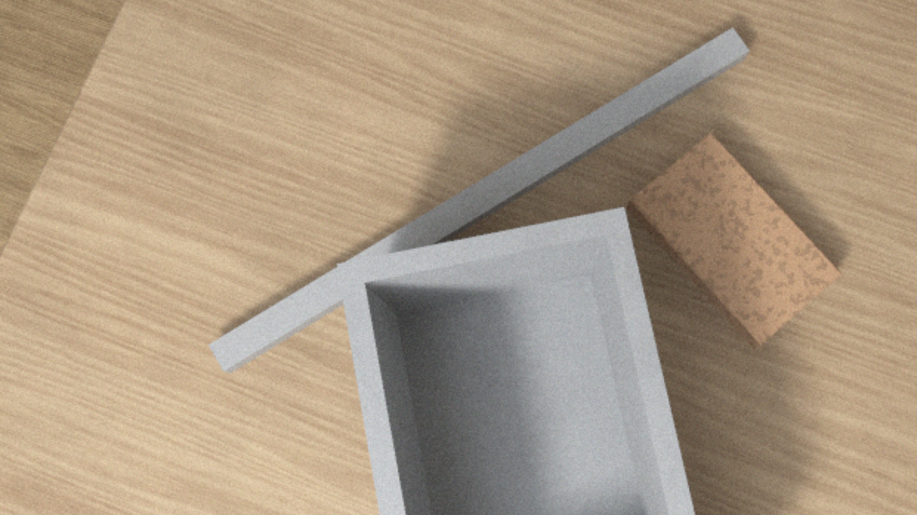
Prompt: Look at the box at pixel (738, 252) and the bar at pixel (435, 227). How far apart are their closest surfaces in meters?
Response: 0.020 meters

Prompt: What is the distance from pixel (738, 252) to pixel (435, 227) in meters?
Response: 0.111 meters

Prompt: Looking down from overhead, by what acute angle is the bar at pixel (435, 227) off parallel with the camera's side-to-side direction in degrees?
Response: 31 degrees

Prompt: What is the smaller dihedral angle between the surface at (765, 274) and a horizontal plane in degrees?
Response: 0 degrees

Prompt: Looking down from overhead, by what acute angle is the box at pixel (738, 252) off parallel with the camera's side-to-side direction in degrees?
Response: 50 degrees

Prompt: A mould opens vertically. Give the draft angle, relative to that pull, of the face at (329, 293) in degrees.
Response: 90 degrees

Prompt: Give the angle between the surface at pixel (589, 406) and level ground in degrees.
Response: 0 degrees

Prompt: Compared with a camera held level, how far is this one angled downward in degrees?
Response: 77 degrees

